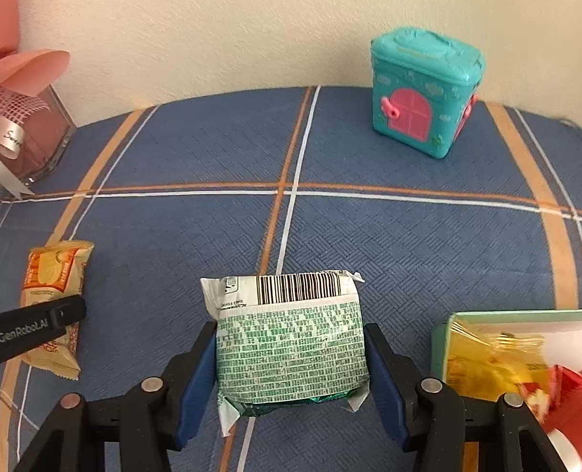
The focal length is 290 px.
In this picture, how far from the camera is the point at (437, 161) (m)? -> About 0.207m.
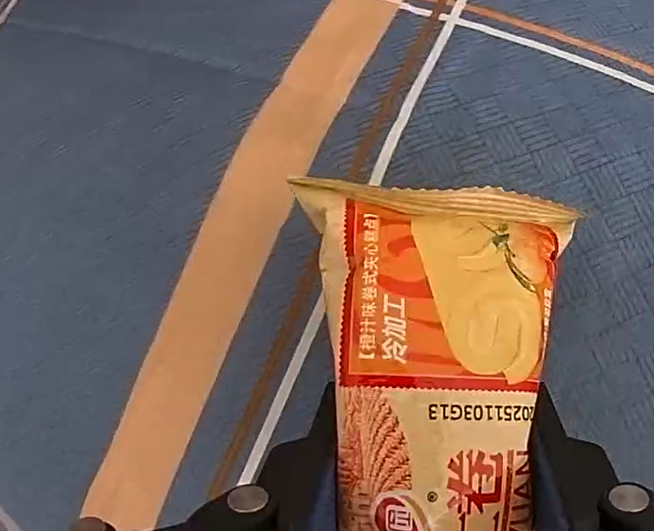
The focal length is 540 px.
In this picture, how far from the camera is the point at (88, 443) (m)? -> About 0.150m.
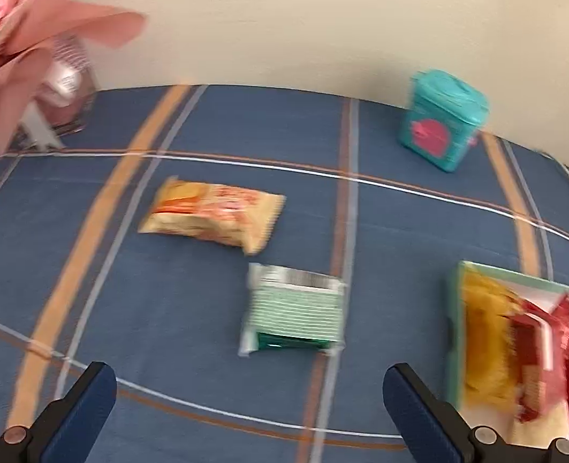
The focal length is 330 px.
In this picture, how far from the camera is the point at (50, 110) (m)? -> About 0.314m.
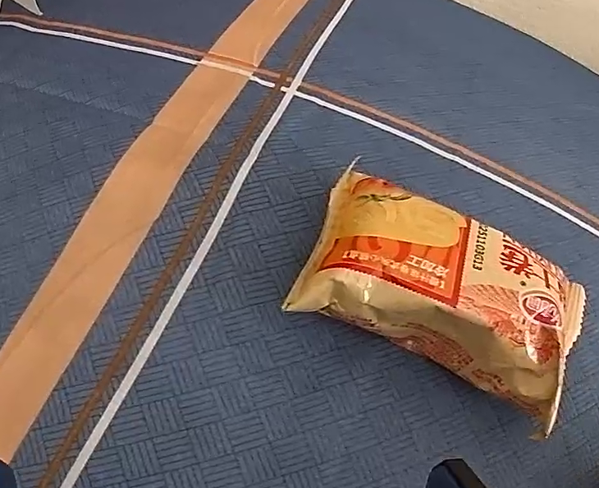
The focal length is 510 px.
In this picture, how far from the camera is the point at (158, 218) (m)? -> About 0.173m.
